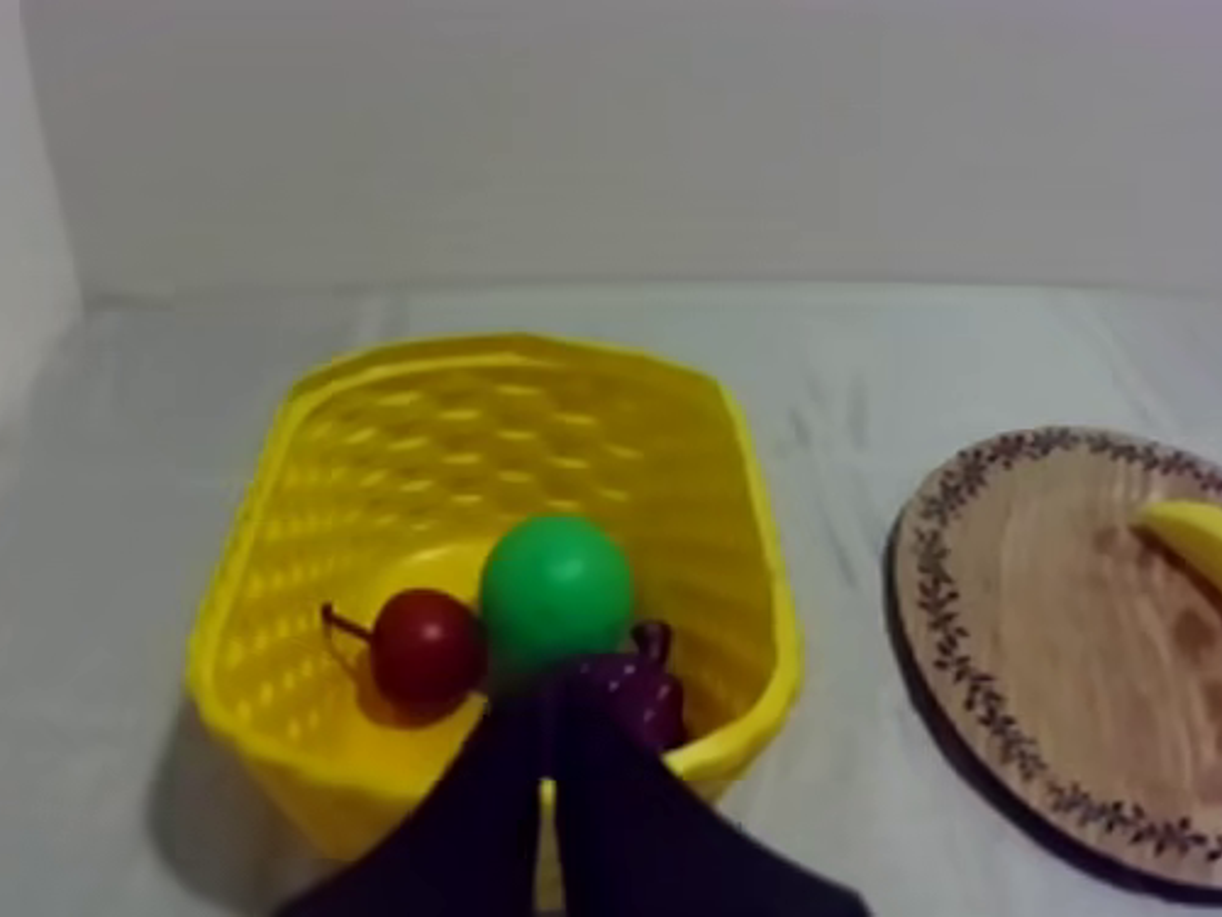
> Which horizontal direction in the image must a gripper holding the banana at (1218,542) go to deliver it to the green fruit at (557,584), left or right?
left
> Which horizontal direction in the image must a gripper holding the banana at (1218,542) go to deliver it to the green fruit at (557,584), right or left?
left
